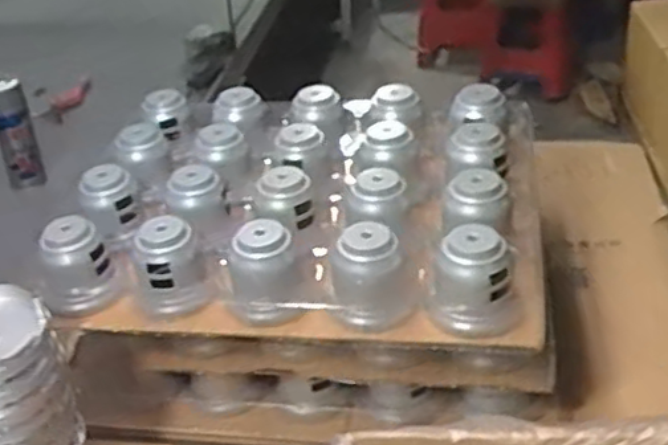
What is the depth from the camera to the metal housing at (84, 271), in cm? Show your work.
Opposite edges: (76, 214), (76, 316)
Real span across the view ≈ 10.8 cm
Span in the image = 316 - 214 = 102 px
Focal length ≈ 840 px
Depth = focal length * real span / span in the image = 840 * 10.8 / 102 = 88.9 cm
